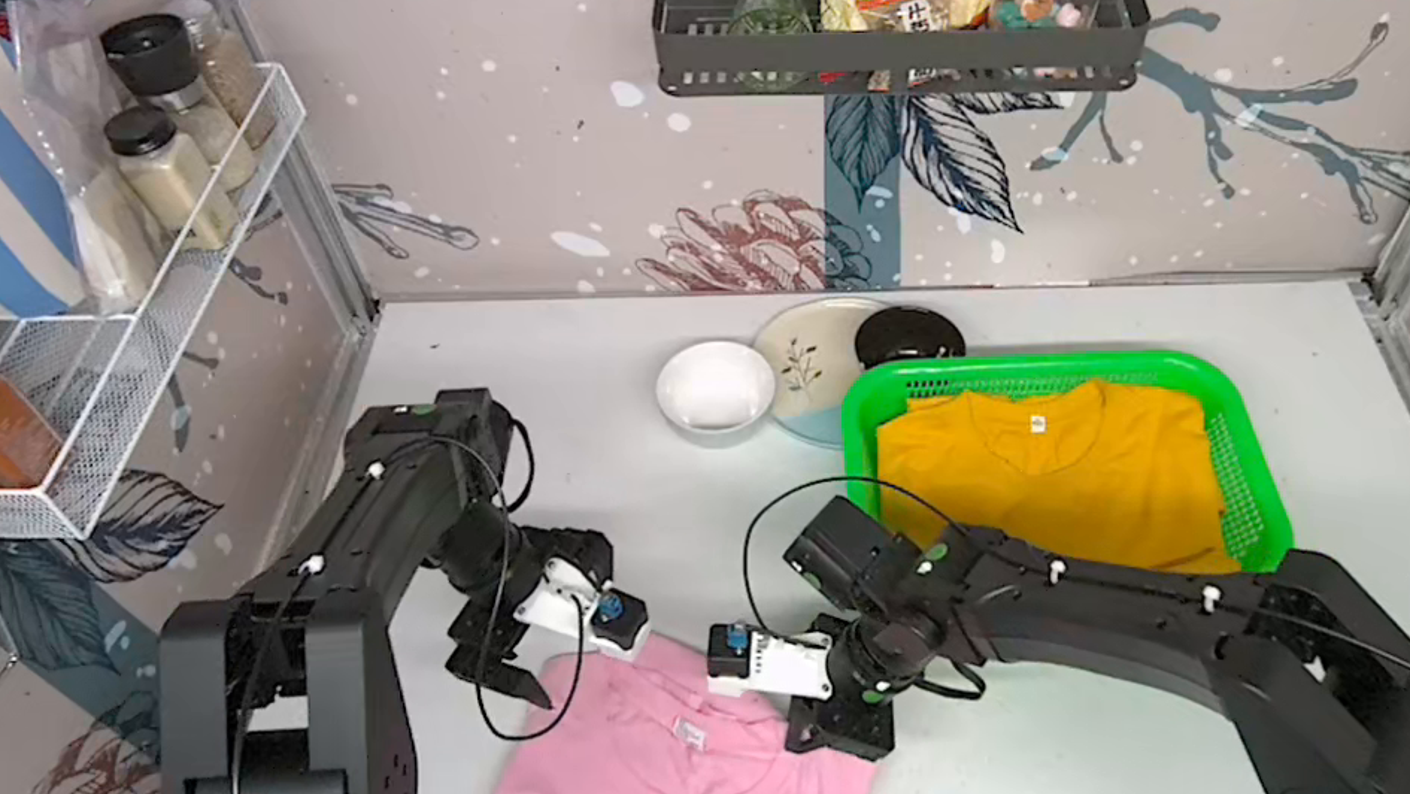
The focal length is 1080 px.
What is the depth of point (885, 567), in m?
0.730
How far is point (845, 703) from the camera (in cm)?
78.3
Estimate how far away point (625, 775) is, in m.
0.874
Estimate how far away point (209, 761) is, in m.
0.476
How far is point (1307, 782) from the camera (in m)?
0.501
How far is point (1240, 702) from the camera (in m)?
0.498
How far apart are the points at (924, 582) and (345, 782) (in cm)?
34.1
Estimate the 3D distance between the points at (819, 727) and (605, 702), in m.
0.232
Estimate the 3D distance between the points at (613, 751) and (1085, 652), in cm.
45.6
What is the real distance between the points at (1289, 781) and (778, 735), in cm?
44.0
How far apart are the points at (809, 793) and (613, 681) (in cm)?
19.3
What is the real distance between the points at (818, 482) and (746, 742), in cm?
22.4
